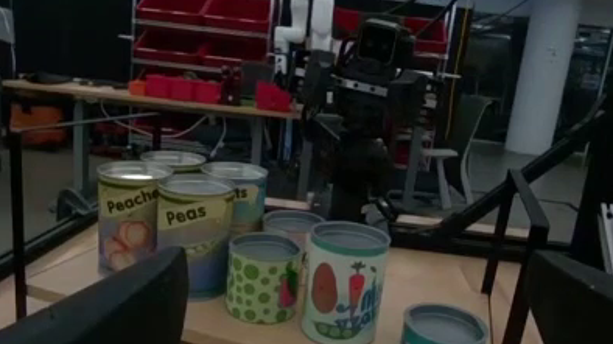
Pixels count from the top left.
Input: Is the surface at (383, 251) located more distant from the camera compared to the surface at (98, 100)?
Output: No.
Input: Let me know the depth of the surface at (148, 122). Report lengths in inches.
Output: 136.6 in.
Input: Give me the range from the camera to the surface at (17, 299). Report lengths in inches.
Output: 17.9 in.
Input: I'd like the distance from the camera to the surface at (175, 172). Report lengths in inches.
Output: 19.5 in.
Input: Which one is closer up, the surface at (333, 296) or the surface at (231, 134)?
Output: The surface at (333, 296).
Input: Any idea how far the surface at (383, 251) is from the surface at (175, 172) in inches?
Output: 8.8 in.
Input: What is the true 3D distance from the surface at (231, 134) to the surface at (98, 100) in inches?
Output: 34.5 in.
